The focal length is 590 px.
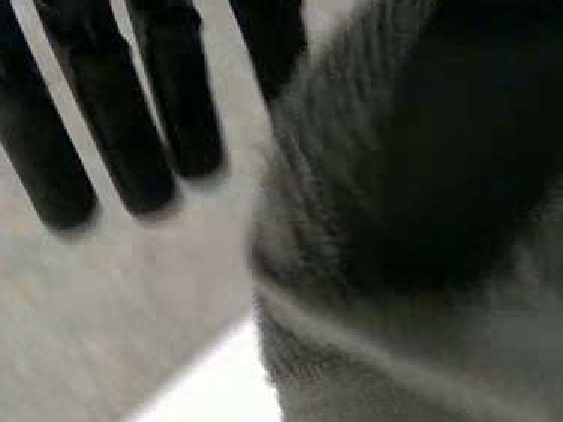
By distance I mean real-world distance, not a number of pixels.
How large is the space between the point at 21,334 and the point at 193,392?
15.0cm

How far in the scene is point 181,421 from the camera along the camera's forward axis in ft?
1.502

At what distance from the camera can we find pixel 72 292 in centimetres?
48.1

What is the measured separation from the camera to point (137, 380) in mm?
501

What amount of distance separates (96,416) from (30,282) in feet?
0.427

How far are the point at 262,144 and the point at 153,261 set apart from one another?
14.2 centimetres

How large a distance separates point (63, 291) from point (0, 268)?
5.2 cm

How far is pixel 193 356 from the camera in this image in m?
0.517

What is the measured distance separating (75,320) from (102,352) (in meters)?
0.036

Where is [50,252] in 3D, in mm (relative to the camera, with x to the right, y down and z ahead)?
(-191, 34, 475)

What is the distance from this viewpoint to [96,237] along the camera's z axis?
48.7cm

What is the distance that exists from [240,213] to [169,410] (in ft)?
0.595

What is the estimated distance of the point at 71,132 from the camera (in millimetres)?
480

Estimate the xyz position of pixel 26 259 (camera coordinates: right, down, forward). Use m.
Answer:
(-0.209, 0.040, 0.469)

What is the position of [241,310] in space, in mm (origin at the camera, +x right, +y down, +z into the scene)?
(-36, 91, 531)

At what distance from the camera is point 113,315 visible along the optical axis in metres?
0.493

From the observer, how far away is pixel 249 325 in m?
0.519

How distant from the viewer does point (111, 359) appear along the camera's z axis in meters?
0.494
